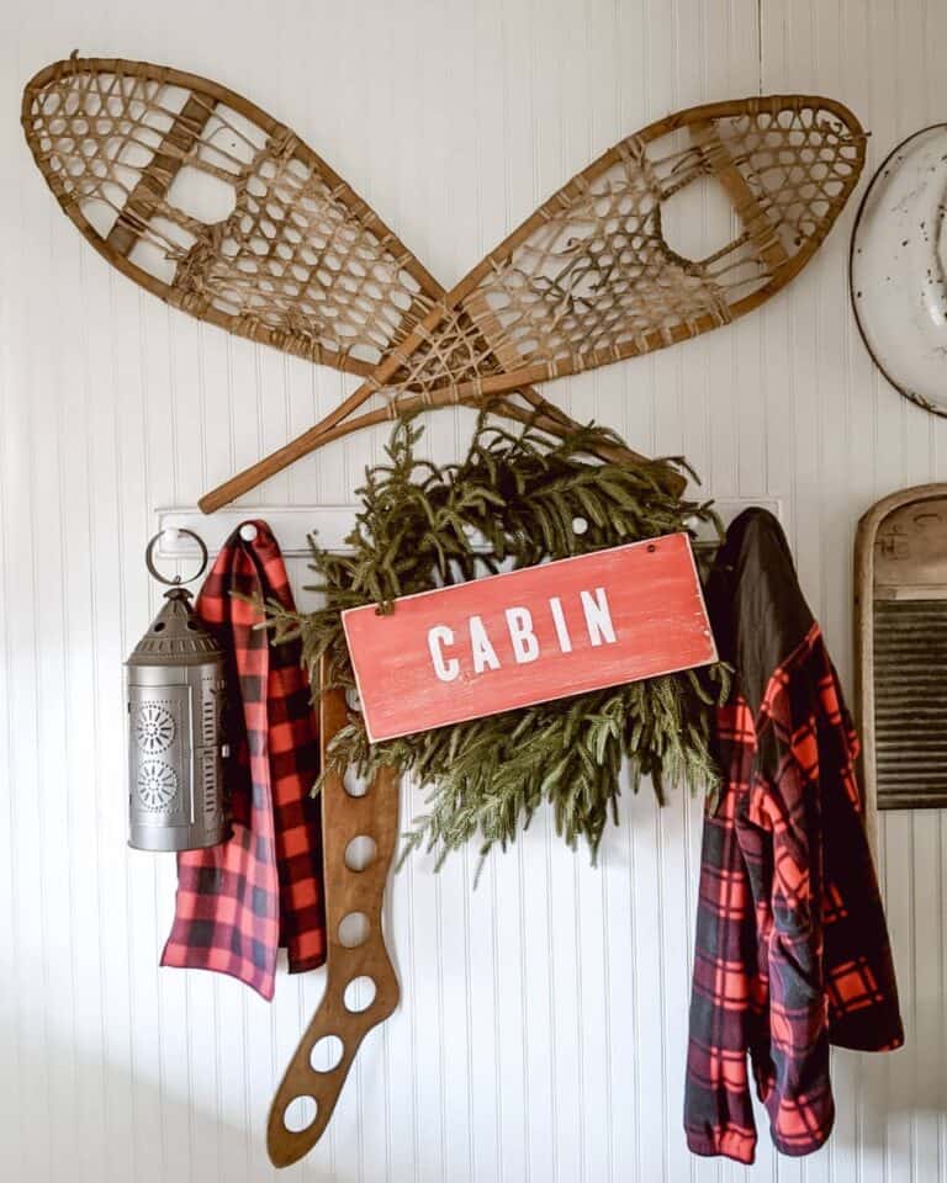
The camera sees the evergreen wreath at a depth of 1.50 m.
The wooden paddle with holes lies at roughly 1.54 m from the camera.
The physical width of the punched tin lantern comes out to 0.11 m.
